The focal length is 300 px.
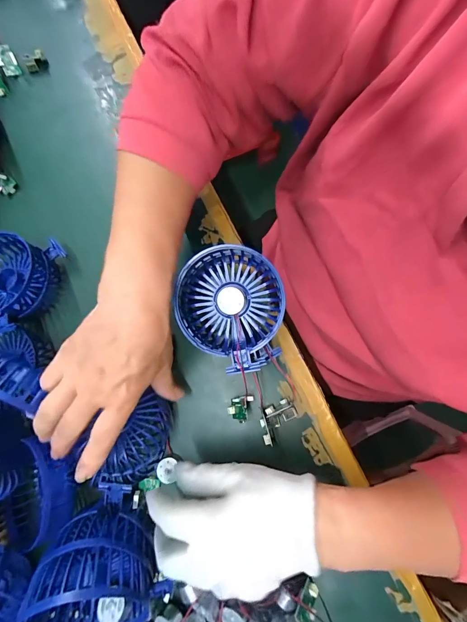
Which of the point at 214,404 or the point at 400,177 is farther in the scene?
the point at 214,404

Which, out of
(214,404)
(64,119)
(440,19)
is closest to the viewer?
(440,19)

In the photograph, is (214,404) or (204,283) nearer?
(204,283)

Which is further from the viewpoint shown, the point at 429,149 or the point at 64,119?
the point at 64,119

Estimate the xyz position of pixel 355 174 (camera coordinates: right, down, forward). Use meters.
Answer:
(0.086, -0.096, 0.215)

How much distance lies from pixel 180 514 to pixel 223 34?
31.7 cm

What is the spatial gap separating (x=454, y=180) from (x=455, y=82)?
0.048 meters

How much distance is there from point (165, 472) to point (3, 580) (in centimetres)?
13.3

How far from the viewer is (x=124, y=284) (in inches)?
8.44

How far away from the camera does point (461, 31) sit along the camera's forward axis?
14.6cm

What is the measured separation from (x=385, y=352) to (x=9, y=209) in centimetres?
45.5

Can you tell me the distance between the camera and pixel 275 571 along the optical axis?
19.4 cm

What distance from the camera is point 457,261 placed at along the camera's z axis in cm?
18.9

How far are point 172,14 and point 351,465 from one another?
1.246 ft

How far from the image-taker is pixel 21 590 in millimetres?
227

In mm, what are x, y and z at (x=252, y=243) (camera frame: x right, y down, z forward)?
(35, -124, 564)

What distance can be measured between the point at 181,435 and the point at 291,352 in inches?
5.46

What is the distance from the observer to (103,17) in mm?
406

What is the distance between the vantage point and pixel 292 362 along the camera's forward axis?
304 millimetres

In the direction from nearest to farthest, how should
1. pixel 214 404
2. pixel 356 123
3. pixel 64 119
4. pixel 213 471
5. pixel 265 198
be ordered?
pixel 356 123 → pixel 213 471 → pixel 214 404 → pixel 64 119 → pixel 265 198

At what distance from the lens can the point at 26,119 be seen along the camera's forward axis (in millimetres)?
394

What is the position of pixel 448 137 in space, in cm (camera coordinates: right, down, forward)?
(11.8, -9.6, 16.8)

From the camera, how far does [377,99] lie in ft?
0.617
